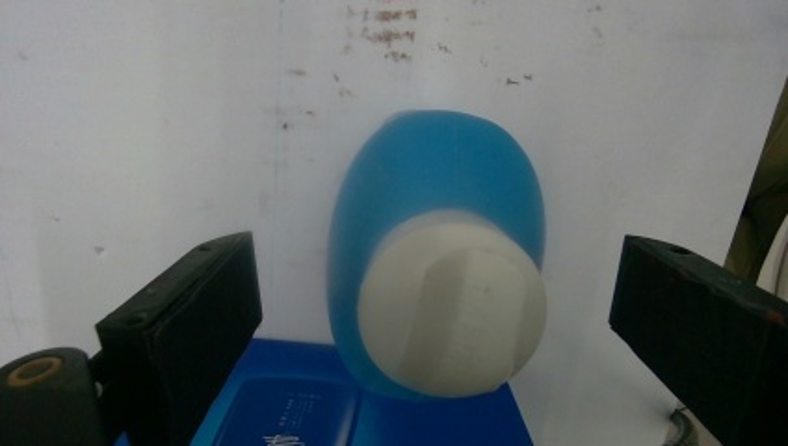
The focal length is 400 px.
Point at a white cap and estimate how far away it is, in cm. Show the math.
Pixel: (452, 305)
Edges: (371, 266), (534, 347)
Span in the image = √((534 - 371)² + (347 - 266)²) = 182 px
Physical span ≈ 3.0 cm
Distance from the camera = focal length × physical span / span in the image = 400 × 3.0 / 182 = 6.6 cm
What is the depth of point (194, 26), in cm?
23.0
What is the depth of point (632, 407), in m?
0.29
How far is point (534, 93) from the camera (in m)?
0.24
